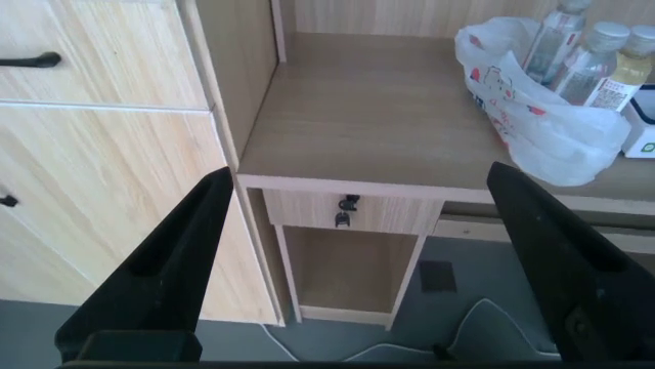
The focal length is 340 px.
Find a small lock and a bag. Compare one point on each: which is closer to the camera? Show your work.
Small lock: pixel (342, 219), depth ≈ 53.3 cm
Bag: pixel (563, 137), depth ≈ 41.9 cm
Comparison: 41.9 < 53.3
Answer: bag
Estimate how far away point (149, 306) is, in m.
0.074
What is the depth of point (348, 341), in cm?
97.5
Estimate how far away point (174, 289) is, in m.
0.083
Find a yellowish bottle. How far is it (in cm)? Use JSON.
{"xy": [617, 88], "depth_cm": 43.6}
